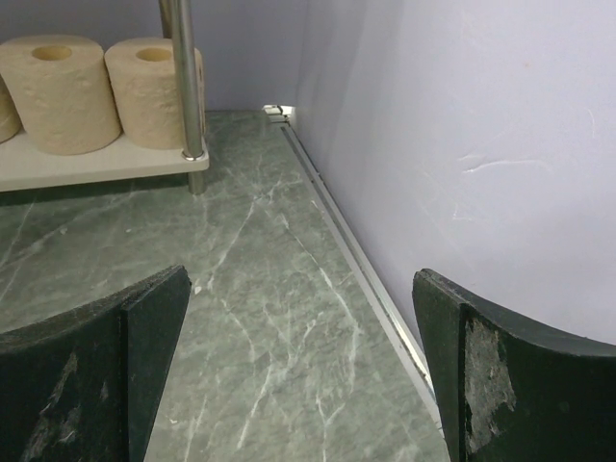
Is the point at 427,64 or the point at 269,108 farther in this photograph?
the point at 269,108

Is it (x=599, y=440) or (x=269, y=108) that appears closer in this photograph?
(x=599, y=440)

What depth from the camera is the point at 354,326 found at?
1.464 ft

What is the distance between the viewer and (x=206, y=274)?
1.525 ft

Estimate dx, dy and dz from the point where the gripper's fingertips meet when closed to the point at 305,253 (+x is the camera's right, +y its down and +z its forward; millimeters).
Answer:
(-10, 17, 363)

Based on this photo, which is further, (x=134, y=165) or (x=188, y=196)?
(x=188, y=196)

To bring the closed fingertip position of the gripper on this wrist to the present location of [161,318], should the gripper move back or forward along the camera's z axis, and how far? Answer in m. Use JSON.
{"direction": "back", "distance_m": 0.027}

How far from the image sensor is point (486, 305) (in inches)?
3.92

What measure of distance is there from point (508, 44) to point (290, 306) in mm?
340

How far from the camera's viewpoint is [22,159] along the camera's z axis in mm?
462

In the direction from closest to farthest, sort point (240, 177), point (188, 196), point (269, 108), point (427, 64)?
point (427, 64) → point (188, 196) → point (240, 177) → point (269, 108)

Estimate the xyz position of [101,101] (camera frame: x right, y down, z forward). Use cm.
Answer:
(-26.5, -15.7, 46.5)

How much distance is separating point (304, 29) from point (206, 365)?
1.900 ft

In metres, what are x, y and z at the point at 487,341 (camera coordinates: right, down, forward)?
(0.038, 0.025, 0.084)

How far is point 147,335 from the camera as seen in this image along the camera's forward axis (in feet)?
0.372

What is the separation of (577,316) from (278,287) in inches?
12.03

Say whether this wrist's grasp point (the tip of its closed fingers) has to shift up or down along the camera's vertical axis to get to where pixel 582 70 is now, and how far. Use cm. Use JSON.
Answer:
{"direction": "up", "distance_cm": 12.5}

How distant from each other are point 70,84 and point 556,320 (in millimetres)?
545

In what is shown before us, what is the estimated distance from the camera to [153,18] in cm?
60.0

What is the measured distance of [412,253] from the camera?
1.552 ft

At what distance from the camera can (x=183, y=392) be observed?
0.366 meters

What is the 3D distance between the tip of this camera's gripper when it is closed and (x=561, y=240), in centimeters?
24.0

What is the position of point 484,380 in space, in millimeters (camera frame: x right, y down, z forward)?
(38, 35, 85)

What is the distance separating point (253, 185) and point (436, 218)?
0.293 meters

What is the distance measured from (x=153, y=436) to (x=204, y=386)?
0.195ft

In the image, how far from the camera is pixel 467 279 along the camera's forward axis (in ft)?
1.283

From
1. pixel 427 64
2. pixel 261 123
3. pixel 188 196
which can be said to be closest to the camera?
pixel 427 64
